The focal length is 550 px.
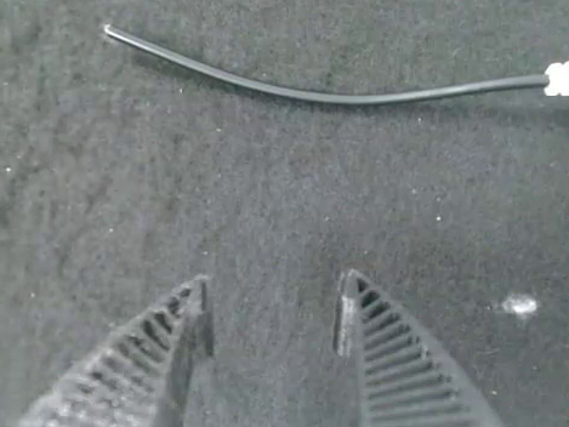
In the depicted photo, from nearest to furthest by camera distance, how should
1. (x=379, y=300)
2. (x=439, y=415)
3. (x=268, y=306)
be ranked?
(x=439, y=415) → (x=379, y=300) → (x=268, y=306)

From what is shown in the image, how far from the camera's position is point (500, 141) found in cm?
16.1

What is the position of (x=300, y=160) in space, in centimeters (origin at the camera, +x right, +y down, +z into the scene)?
(0.5, -1.6, 16.4)

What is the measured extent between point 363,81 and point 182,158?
59mm

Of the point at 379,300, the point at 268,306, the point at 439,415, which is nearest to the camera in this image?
the point at 439,415

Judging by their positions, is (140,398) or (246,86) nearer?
(140,398)

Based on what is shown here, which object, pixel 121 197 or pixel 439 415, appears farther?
pixel 121 197

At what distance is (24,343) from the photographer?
16.1 centimetres

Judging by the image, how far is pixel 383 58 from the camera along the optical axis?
167 millimetres

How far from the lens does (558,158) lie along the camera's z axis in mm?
159

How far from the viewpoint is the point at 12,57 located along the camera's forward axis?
0.177 metres

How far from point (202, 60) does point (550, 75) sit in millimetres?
99

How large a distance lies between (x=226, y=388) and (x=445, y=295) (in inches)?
2.63

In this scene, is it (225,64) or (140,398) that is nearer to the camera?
(140,398)

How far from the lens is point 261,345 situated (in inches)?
6.12

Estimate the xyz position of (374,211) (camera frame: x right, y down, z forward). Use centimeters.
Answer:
(2.6, -0.1, 16.0)

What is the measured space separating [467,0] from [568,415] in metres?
0.120

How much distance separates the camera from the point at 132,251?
163 millimetres

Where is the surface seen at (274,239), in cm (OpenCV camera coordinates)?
(-0.3, 0.8, 16.0)

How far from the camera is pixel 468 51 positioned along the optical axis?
16.6 cm

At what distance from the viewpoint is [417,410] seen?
91 millimetres

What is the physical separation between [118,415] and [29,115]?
0.120m

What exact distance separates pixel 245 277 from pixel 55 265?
5.9 centimetres
